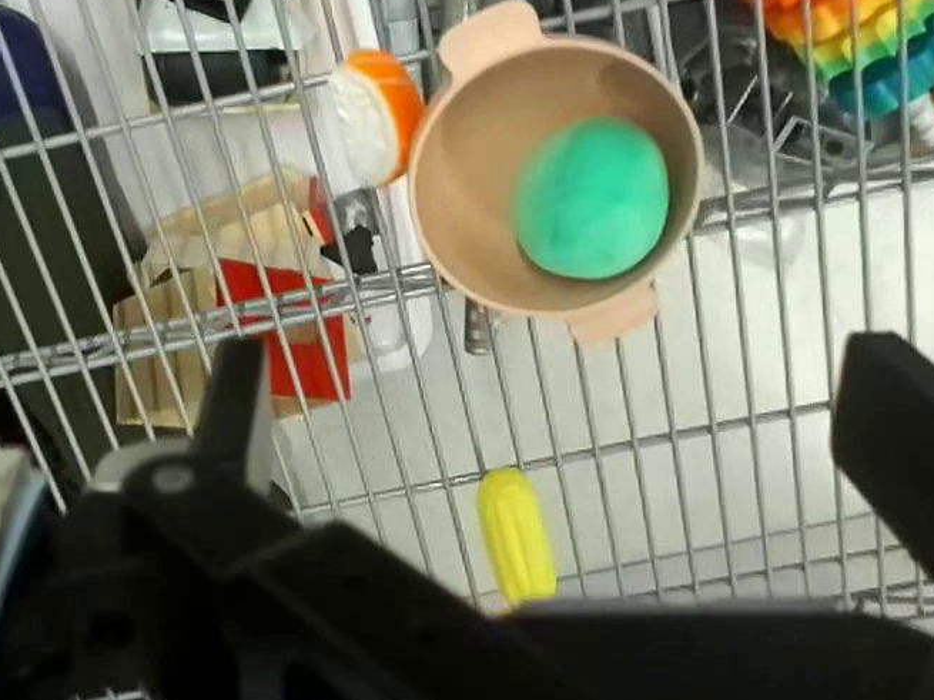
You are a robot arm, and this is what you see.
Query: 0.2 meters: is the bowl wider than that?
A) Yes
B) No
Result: B
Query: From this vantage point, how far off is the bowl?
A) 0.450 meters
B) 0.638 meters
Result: A
